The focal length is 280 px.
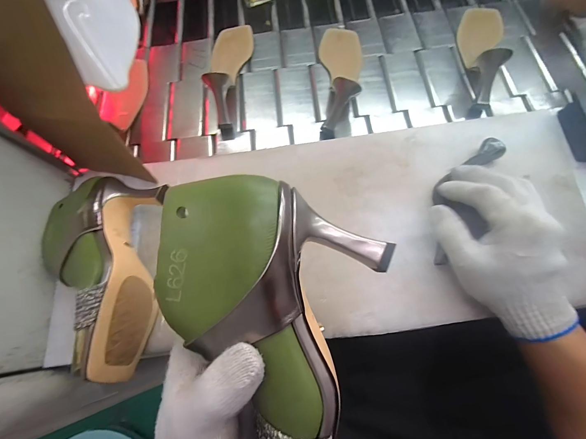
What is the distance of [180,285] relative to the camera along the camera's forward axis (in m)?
0.175

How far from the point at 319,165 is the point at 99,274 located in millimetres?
272

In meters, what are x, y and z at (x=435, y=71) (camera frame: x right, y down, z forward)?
(0.249, -0.259, 0.491)

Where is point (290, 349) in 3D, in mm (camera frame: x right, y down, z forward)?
(-1, 77, 165)

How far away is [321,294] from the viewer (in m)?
0.323

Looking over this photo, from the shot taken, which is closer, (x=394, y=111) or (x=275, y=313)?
(x=275, y=313)

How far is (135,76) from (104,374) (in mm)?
498

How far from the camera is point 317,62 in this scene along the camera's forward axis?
0.508 meters

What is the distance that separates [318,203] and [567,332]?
0.264 metres

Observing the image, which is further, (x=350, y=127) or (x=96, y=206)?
(x=350, y=127)

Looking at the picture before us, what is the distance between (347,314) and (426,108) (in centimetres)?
36.2

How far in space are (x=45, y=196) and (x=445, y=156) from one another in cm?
50.2

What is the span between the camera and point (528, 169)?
35.5 cm

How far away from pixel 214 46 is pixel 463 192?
498 mm

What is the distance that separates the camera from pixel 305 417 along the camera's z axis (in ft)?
0.519

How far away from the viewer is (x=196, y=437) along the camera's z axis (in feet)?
0.506

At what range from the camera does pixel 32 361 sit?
29.5cm

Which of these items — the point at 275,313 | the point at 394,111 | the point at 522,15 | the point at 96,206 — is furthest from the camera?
the point at 522,15

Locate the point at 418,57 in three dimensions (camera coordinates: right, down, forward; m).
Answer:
(0.224, -0.290, 0.502)

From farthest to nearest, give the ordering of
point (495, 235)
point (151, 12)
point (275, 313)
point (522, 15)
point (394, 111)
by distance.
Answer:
point (151, 12)
point (522, 15)
point (394, 111)
point (495, 235)
point (275, 313)

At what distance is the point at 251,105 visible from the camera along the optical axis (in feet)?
1.588

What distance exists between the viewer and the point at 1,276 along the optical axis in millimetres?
278

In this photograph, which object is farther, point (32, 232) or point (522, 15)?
point (522, 15)
